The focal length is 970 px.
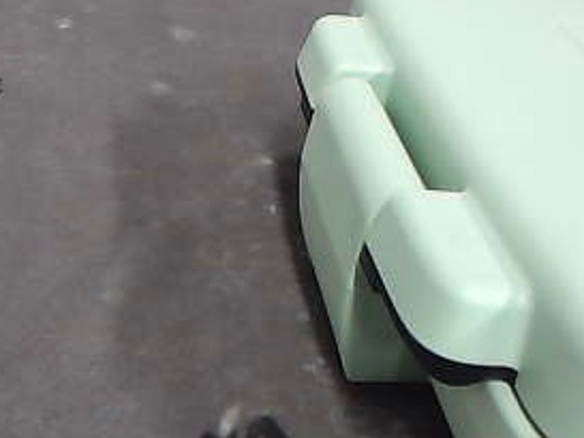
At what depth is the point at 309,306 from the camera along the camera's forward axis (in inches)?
13.49

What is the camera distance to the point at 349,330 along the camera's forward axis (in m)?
0.298

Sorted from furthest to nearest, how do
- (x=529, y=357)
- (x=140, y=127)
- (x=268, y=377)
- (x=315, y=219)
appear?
(x=140, y=127) > (x=315, y=219) > (x=268, y=377) > (x=529, y=357)

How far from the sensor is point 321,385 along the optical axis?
30.9 cm

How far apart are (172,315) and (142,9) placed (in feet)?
0.887

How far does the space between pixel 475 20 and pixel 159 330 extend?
16.3cm

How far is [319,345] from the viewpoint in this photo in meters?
0.327

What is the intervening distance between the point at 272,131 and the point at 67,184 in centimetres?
10.9

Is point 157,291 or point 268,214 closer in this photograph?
point 157,291

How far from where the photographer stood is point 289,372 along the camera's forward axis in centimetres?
31.1

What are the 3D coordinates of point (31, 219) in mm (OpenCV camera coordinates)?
(-97, 0, 357)

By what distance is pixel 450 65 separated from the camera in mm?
324

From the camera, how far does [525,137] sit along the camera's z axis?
0.286 m

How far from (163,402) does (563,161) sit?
0.136m

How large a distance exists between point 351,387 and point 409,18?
0.451ft

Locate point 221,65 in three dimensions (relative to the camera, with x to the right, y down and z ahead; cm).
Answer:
(-3.7, -8.0, 50.2)

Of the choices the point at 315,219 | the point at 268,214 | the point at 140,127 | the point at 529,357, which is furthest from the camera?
the point at 140,127

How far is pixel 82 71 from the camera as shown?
466 mm

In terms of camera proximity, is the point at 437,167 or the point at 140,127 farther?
the point at 140,127

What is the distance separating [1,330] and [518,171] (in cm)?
16.5

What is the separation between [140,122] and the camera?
0.432 meters

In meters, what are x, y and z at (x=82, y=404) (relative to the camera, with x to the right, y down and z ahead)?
(-0.062, 0.055, 0.283)

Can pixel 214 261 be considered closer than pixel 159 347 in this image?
No
